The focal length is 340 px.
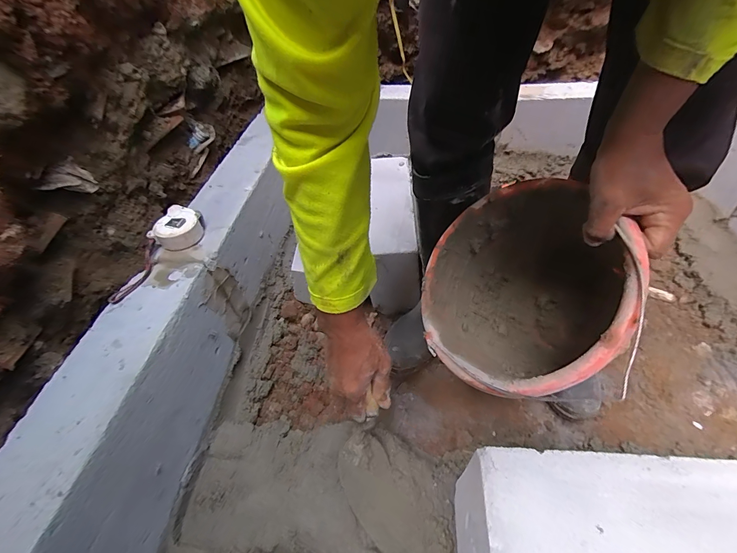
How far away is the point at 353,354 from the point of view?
398 millimetres

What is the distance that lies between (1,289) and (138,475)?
0.950 ft

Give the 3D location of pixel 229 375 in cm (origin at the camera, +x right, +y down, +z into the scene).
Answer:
(-23.0, 16.5, 57.8)

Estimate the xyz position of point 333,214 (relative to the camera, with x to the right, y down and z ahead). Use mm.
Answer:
(-32, -57, 315)

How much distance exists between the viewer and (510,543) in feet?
0.883

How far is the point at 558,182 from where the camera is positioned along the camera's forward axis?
37.5 cm

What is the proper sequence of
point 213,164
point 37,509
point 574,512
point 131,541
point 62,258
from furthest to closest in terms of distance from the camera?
1. point 213,164
2. point 62,258
3. point 131,541
4. point 37,509
5. point 574,512

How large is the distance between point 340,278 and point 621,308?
0.850 feet

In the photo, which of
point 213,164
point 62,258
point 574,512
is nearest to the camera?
point 574,512

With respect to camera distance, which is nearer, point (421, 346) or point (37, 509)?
point (37, 509)

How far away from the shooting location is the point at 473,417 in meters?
0.585

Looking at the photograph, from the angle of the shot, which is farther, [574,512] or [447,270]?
[447,270]

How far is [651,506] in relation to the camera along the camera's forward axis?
0.276m

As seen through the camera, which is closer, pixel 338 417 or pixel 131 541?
pixel 131 541

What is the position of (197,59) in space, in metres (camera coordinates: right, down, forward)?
(-0.377, -0.482, 0.760)

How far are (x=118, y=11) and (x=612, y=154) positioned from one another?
73.0cm

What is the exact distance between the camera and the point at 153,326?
17.24 inches

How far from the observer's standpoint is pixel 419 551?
408 mm

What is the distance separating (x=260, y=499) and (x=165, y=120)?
2.379ft

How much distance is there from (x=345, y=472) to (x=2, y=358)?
1.416 ft

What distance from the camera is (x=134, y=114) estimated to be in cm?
61.6

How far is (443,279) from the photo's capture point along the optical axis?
1.559 feet

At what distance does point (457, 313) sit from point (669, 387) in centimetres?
45.5
